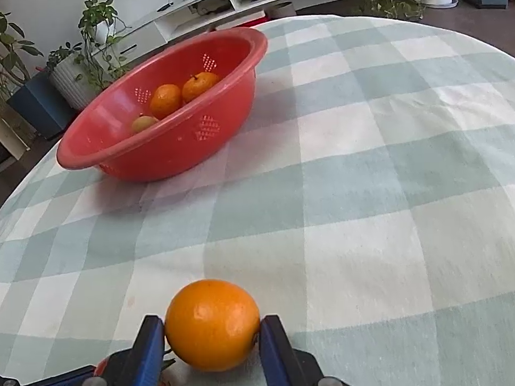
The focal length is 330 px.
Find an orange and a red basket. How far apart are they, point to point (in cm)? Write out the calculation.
Orange: at (213, 318), depth ≈ 11.5 cm
Red basket: at (101, 137), depth ≈ 29.3 cm
Offset in the image plane ≈ 16.7 cm
Depth offset = 29.3 − 11.5 = 17.8 cm
Total distance = √(offset in the image plane² + depth offset²) = √(16.7² + 17.8²) = 24.4 cm
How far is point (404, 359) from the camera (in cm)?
10.0
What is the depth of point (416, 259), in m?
0.119
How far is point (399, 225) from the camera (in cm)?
13.2
